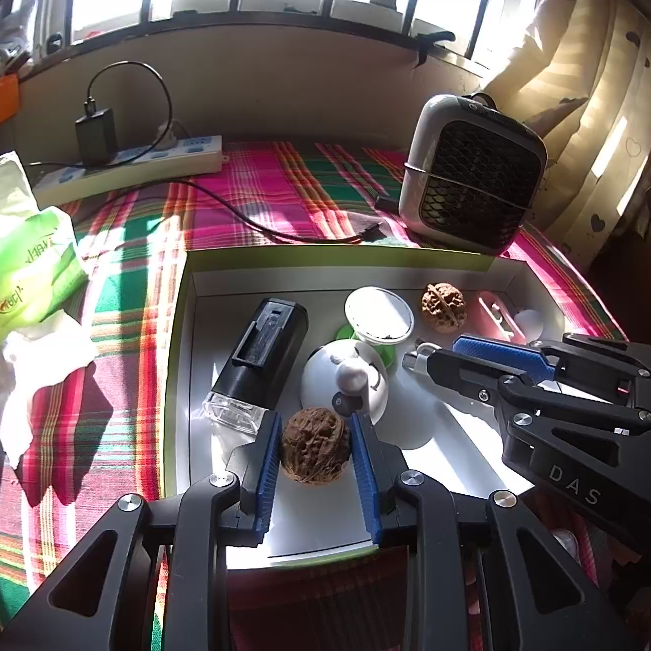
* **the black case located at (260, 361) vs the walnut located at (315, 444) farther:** The black case.
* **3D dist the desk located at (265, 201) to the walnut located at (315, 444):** 226mm.
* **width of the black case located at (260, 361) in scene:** 27mm.
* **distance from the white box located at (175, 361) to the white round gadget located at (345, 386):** 72mm.
